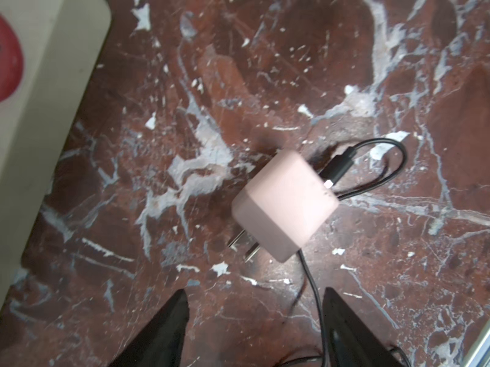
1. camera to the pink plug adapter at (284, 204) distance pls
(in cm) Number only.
10.8
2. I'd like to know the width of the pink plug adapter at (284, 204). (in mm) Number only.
43
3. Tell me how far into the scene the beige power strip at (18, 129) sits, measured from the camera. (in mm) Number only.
87
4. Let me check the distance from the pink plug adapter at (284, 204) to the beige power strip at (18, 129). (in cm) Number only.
12.1
